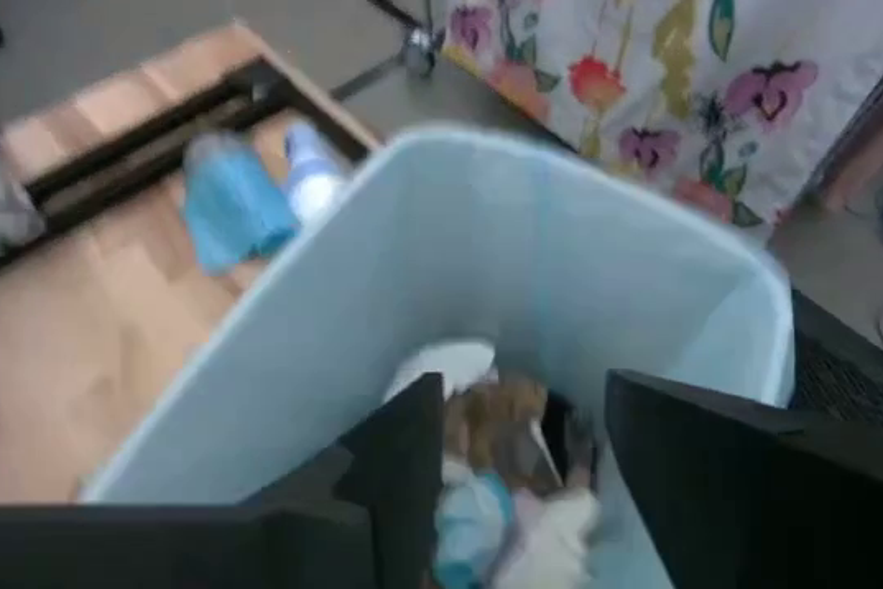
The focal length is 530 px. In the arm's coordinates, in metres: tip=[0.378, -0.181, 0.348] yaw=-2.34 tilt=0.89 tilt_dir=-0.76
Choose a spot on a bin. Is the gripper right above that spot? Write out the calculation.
Bin: at (489, 241)
Where the gripper would land: (497, 521)
Gap right in the image ≈ -0.004 m
Gap up in the image ≈ 0.120 m
Image right, in the arm's axes = (cos(yaw), sin(yaw)) = (cos(-2.34), sin(-2.34)) = (-0.696, -0.718)
Image up, in the arm's axes = (-sin(yaw), cos(yaw)) = (0.718, -0.696)
Move = gap right × image right + gap up × image up = -0.004 × (-0.696, -0.718) + 0.120 × (0.718, -0.696) = (0.089, -0.081) m
Goal = tip + move = (0.378, -0.181) + (0.089, -0.081) = (0.467, -0.262) m
Length of the move = √(0.089² + (-0.081)²) = 0.120 m
Lined up (within 0.02 m)? 0.120 ≥ 0.02, so no
